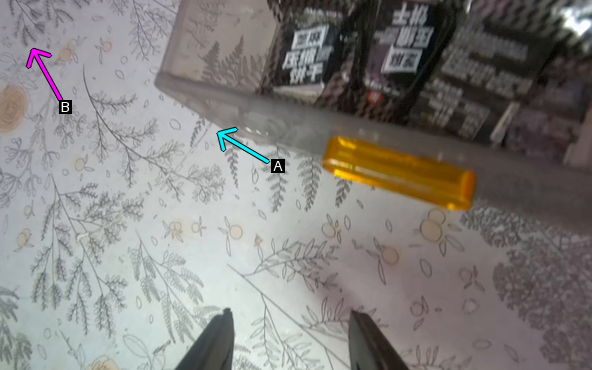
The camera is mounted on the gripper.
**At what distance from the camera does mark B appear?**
That's 212 millimeters.

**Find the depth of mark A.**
Estimated at 166 millimeters.

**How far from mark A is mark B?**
Somewhere around 199 millimeters.

